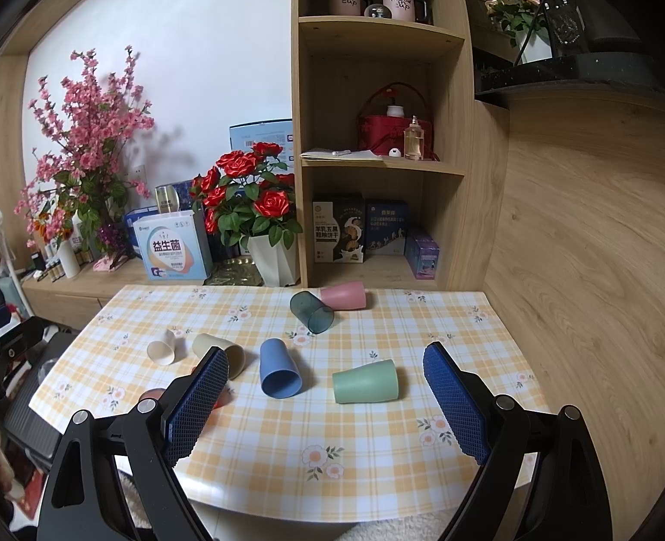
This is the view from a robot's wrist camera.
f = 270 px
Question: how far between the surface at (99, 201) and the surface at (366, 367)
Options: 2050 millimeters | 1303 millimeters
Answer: 1303 millimeters

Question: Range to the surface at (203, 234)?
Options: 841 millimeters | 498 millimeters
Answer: 841 millimeters

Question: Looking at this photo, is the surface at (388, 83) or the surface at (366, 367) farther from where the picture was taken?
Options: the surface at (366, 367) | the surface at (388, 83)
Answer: the surface at (388, 83)

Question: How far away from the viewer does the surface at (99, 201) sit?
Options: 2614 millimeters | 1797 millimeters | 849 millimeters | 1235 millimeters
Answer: 849 millimeters

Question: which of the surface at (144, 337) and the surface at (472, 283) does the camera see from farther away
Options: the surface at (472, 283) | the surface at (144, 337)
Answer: the surface at (472, 283)

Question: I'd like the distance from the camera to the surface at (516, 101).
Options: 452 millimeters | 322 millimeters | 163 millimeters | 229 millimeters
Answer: 452 millimeters

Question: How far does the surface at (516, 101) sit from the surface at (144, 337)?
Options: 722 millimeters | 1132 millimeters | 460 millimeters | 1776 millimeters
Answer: 1132 millimeters

